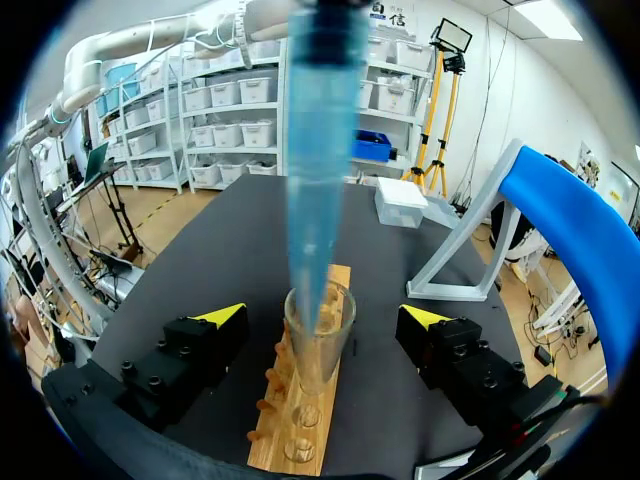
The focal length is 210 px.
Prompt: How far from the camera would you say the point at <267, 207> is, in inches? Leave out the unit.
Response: 19.6

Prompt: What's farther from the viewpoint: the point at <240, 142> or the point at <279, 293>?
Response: point at <240, 142>

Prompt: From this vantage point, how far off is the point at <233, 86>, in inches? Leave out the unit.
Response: 56.8

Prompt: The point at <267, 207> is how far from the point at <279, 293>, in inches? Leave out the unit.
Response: 10.1

